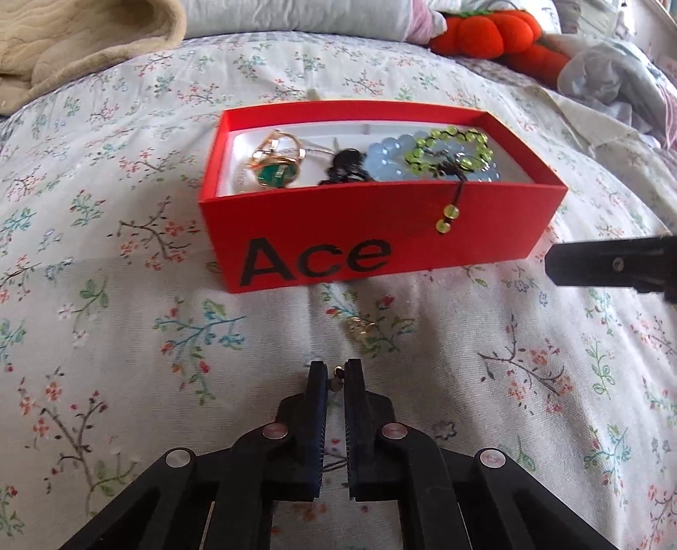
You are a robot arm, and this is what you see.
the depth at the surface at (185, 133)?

approx. 24.1cm

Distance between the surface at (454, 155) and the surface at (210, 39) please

approx. 57.3cm

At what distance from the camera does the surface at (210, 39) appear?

approx. 42.6cm

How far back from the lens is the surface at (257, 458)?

approx. 6.4cm

